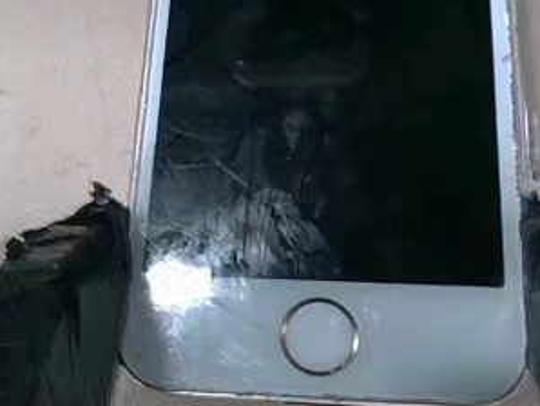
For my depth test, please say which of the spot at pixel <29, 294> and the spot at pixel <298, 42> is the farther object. the spot at pixel <298, 42>
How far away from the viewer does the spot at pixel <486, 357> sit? 9.4 centimetres
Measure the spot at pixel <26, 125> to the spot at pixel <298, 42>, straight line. 4.7 centimetres
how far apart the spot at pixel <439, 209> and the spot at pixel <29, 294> 5.5 centimetres
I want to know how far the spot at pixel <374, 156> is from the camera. 10.1 centimetres
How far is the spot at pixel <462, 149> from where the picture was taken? 10.1 centimetres
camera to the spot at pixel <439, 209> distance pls 9.9 centimetres
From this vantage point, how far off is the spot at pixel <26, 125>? 11.6 centimetres
